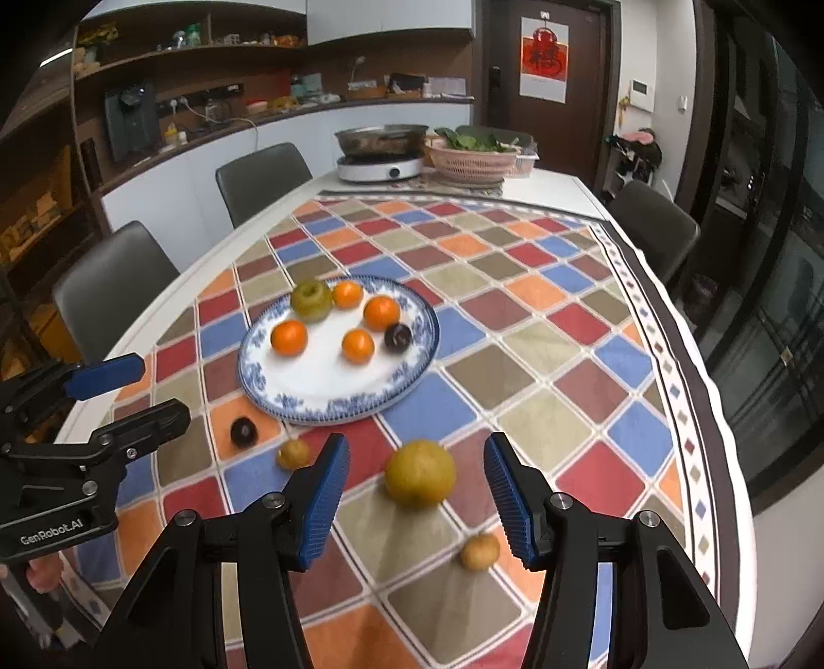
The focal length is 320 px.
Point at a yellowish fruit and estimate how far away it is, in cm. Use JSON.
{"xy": [418, 472], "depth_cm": 18.8}
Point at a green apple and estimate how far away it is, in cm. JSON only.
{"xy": [310, 300], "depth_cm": 32.3}
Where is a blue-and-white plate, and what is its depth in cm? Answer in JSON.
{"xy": [315, 386], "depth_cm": 28.6}
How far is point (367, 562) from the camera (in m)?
0.182
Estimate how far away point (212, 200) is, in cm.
94.1
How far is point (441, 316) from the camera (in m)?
0.358
